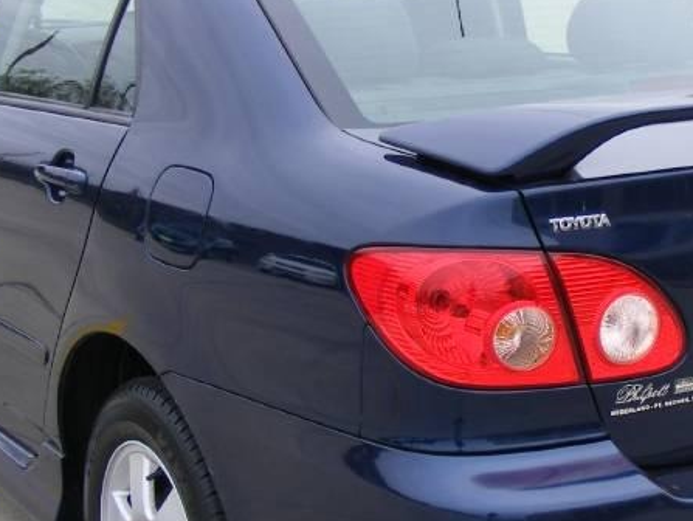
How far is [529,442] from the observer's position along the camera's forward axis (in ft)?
8.35

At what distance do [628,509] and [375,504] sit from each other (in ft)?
1.28

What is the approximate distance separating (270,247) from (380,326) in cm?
30

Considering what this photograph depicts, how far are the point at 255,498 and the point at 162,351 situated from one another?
38 centimetres

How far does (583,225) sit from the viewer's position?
8.39 ft

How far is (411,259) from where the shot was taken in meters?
2.57

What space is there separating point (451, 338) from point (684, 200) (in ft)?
1.44

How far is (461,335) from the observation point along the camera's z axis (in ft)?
8.32

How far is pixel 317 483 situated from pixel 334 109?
687 mm

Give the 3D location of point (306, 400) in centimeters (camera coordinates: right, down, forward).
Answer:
(-7, 23, 271)

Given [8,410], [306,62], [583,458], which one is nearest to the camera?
[583,458]

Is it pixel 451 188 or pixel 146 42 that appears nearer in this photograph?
pixel 451 188

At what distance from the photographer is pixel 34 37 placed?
12.9 feet

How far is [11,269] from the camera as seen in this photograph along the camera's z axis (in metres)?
3.69

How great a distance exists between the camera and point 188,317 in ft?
9.82

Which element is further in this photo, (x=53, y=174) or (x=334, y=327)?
(x=53, y=174)

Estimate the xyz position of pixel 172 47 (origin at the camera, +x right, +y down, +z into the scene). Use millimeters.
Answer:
(-331, -408, 3240)

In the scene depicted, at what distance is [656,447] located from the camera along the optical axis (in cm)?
262

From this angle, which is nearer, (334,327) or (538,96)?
(334,327)

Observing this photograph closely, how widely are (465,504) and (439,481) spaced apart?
0.06 meters

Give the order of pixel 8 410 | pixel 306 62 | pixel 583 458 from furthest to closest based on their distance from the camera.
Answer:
pixel 8 410, pixel 306 62, pixel 583 458

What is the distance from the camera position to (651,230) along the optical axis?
8.52 ft

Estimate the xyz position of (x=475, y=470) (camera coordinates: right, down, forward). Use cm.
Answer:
(19, 32, 252)
